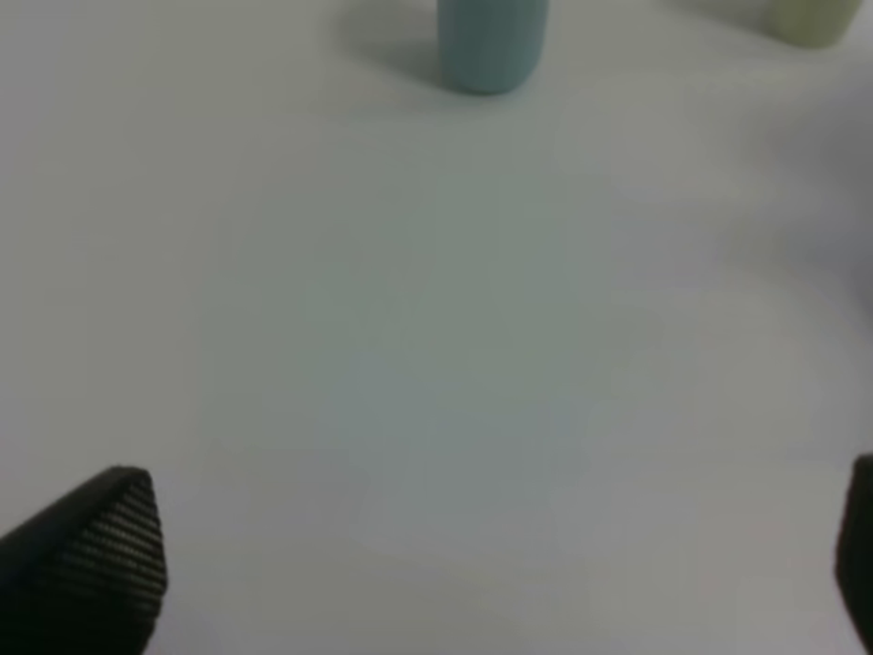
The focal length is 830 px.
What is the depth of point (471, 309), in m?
0.385
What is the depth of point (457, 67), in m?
0.465
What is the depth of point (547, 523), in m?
0.319
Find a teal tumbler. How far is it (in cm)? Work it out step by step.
Pixel: (493, 40)
Edges: (439, 47), (542, 47)
Size in pixels = 542 − 439 = 103 px
Actual size ≈ 5.7 cm
Distance from the camera = focal length × actual size / size in pixels = 830 × 5.7 / 103 = 45.9 cm
